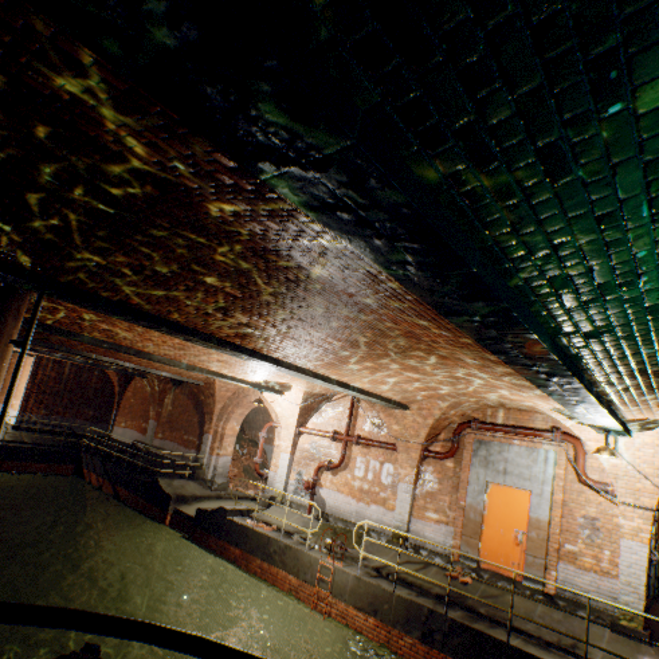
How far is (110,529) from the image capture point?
17667 millimetres

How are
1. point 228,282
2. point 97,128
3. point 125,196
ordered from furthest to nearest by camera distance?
point 228,282 > point 125,196 > point 97,128

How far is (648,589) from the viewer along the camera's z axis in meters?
11.1

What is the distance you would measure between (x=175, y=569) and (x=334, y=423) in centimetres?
781

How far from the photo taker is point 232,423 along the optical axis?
18632 millimetres

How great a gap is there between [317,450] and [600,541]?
27.8ft

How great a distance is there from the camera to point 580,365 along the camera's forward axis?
15.8 ft

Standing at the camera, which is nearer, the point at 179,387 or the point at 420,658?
the point at 420,658

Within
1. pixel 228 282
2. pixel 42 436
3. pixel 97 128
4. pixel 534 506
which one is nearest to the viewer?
pixel 97 128

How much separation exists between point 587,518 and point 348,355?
6.92 m

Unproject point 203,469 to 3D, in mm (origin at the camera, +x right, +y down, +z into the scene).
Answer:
(-5574, 6171, 18326)

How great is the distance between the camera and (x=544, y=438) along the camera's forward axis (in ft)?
35.1

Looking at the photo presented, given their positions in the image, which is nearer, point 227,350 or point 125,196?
point 125,196

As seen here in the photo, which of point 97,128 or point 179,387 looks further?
point 179,387

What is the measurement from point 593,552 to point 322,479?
7.87m

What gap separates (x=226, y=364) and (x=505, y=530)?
8546 millimetres

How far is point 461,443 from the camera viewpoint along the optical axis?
12.0 metres

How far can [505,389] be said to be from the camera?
8498 mm

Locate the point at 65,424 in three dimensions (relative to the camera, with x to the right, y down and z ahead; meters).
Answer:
(-14.63, 5.29, 22.83)

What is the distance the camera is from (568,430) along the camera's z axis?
10542 millimetres

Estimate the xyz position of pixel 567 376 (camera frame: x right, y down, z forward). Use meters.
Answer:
(2.58, 0.53, 4.77)

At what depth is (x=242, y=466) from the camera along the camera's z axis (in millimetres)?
21695

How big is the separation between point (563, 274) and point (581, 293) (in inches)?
15.3
